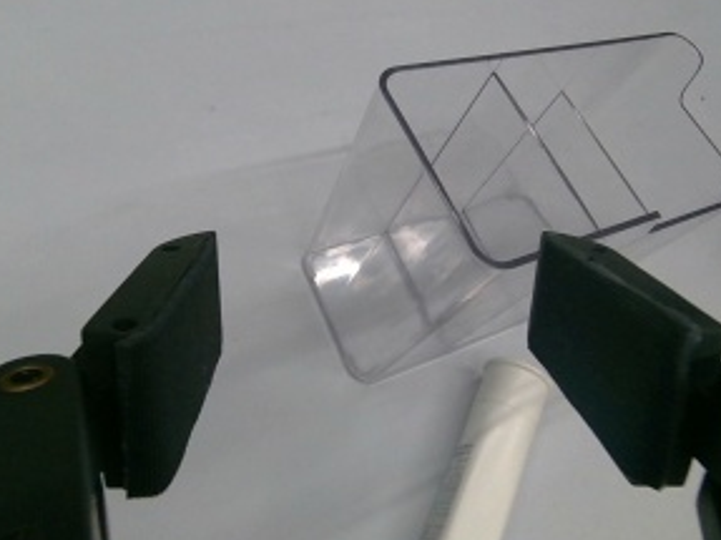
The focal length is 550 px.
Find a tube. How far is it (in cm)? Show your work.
Position in the image: (488, 468)
Edges: (454, 458), (517, 481)
Span in the image = √((517 − 454)² + (481 − 458)²) = 67 px
True span ≈ 2.2 cm
Depth = focal length × true span ÷ span in the image = 550 × 2.2 ÷ 67 = 18.1 cm
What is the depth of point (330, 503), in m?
0.187
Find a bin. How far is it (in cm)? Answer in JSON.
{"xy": [513, 204], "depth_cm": 26.9}
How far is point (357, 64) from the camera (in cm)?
28.4
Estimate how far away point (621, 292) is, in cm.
8.2
